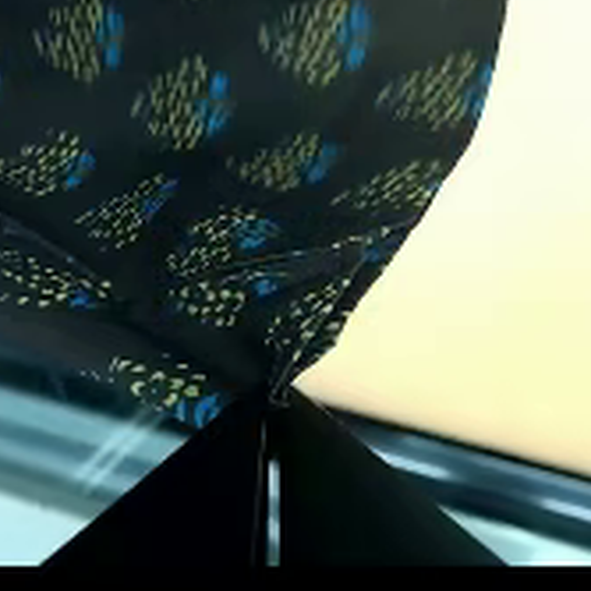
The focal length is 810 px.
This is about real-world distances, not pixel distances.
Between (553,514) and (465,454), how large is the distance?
4.0 cm

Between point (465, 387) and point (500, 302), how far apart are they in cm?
3.6

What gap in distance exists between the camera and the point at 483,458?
1.054 ft

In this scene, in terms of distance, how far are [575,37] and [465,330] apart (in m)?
0.11

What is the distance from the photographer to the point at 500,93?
294mm

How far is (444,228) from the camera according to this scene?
0.31m

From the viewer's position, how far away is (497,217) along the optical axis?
0.30 meters

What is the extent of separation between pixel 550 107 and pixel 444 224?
5.5 cm

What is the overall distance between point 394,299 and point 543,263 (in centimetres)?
5.7

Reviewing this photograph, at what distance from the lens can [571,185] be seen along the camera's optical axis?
293 millimetres

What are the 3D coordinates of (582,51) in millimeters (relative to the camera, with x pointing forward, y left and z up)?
(283, -98, 84)

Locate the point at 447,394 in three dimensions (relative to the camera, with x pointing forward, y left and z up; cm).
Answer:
(32.0, -6.0, -3.9)

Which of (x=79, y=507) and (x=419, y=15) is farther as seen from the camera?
(x=79, y=507)

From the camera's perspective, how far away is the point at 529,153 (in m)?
0.29

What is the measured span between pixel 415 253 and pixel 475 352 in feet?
0.15

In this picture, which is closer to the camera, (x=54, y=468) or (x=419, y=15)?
(x=419, y=15)

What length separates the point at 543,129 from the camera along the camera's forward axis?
0.959ft

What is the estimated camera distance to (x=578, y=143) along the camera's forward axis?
290 millimetres

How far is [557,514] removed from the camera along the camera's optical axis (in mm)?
318

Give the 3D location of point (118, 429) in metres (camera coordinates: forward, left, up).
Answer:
(0.365, 0.080, -0.061)
